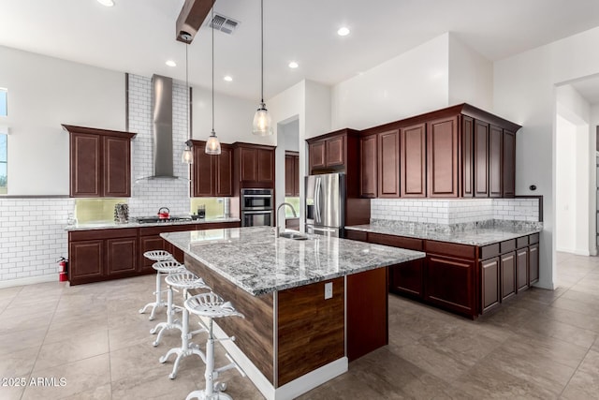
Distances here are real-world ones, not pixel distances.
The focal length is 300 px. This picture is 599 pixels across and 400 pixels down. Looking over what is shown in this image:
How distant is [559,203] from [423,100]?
5.29 metres

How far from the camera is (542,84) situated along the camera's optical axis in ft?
14.0

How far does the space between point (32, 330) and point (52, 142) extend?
3.17 metres

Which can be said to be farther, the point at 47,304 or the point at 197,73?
the point at 197,73

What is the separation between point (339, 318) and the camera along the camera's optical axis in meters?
2.28

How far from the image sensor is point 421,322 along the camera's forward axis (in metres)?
3.25

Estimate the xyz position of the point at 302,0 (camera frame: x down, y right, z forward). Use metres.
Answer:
(-2.26, 0.04, 3.37)

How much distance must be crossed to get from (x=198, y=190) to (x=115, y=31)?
9.46 feet

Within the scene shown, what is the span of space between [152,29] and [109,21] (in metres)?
0.49

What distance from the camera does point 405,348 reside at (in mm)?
2713

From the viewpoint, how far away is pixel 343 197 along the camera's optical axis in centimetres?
480

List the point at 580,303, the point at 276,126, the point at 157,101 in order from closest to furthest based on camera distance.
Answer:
1. the point at 580,303
2. the point at 157,101
3. the point at 276,126

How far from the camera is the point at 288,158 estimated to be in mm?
8500

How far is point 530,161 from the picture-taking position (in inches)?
173

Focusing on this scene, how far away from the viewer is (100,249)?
4789 mm

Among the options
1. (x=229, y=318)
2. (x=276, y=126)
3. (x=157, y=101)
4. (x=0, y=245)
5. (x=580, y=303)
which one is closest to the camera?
(x=229, y=318)

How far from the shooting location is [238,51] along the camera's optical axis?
4609mm

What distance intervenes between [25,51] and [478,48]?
22.8 ft

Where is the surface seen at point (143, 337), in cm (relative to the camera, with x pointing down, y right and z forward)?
(137, -155, 295)

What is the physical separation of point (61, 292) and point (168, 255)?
7.09 feet

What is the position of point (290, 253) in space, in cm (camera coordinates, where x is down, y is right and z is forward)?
(45, -7, 248)

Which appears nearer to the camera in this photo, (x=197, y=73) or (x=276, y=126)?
(x=197, y=73)
